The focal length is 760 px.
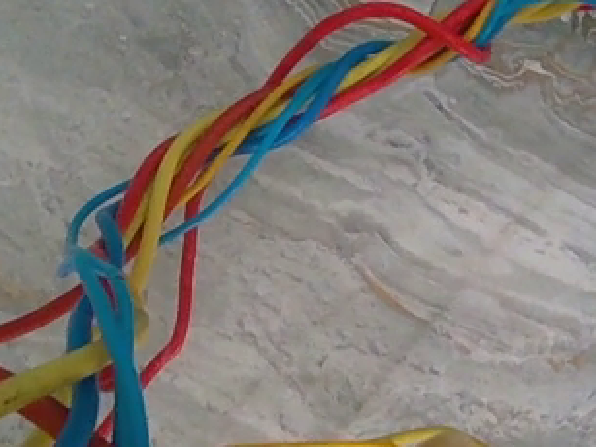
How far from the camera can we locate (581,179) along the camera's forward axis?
22.9cm

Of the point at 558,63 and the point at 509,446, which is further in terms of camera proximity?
the point at 558,63

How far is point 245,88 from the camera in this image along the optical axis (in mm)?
204

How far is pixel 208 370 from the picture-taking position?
19.2 centimetres

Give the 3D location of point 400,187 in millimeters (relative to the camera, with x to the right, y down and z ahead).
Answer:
(29, -10, 212)

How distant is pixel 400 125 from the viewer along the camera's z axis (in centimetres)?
21.5

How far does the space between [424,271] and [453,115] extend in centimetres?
4.7

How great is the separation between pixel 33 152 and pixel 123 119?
0.072 ft

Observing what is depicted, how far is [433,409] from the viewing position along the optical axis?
20.6 cm

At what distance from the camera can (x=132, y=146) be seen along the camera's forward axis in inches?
7.67

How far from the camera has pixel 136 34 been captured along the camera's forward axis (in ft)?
0.652

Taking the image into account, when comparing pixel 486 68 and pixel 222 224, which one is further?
pixel 486 68

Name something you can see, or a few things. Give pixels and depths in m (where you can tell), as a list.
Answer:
- cables [342,80]
- counter [593,255]: 0.226 m

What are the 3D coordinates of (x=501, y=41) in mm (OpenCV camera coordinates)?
(62, -56, 227)

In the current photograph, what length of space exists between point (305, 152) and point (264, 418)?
0.229 ft

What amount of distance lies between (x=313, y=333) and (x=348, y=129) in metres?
0.056

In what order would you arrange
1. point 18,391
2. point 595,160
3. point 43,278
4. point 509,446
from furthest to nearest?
point 595,160 > point 509,446 > point 43,278 > point 18,391

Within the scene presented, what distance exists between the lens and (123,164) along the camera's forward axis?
0.194 metres
